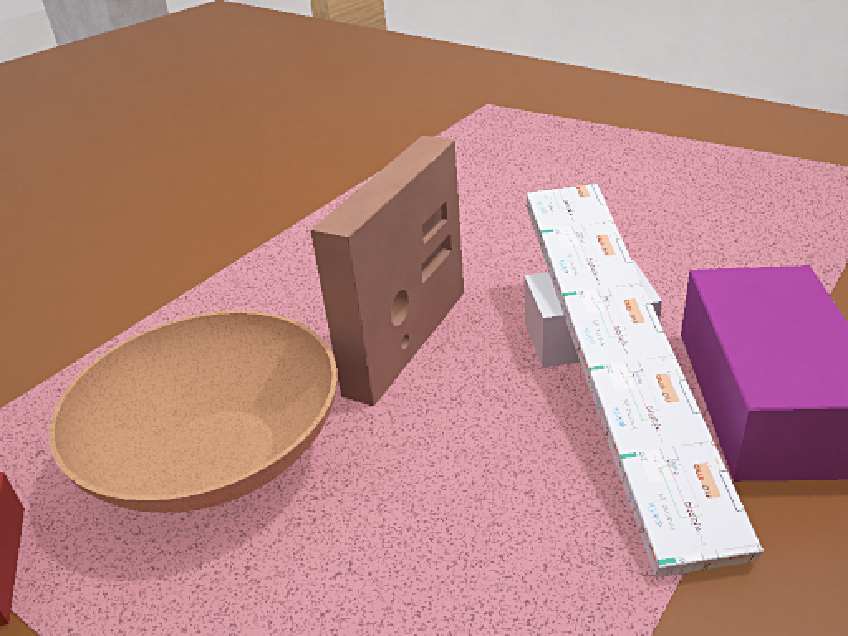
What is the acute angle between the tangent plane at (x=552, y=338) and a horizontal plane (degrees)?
About 90°
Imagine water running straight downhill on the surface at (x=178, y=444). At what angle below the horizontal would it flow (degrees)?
About 0°
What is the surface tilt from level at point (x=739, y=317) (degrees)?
About 0°
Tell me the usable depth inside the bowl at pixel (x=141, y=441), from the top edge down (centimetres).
About 4.0 cm
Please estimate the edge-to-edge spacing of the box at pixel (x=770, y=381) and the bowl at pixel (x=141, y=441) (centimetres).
About 18.6 cm
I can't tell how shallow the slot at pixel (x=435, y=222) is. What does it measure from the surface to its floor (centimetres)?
About 0.4 cm
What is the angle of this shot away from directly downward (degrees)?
About 55°
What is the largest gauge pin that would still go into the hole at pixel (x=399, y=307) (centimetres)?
About 2.1 cm
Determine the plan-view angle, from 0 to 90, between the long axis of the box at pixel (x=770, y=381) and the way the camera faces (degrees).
About 6°
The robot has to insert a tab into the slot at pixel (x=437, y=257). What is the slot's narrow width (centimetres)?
About 1.3 cm
